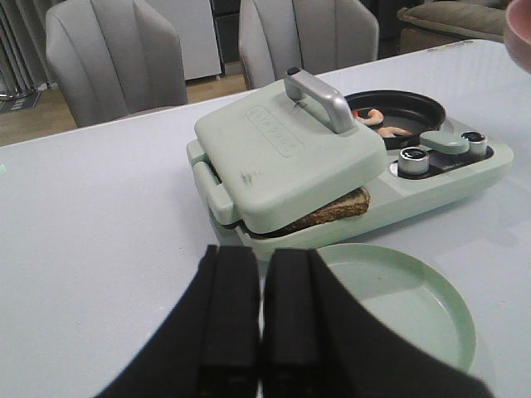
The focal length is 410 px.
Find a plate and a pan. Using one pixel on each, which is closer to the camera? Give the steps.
Plate: pixel (406, 308), depth ≈ 38.2 cm
Pan: pixel (398, 115), depth ≈ 61.9 cm
Comparison: 38.2 < 61.9
Answer: plate
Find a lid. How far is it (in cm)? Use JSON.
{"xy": [287, 157], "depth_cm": 43.3}
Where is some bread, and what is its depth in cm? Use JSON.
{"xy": [332, 211], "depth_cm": 41.2}
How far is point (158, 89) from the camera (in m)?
1.711
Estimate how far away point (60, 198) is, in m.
0.628
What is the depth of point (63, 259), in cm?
50.3
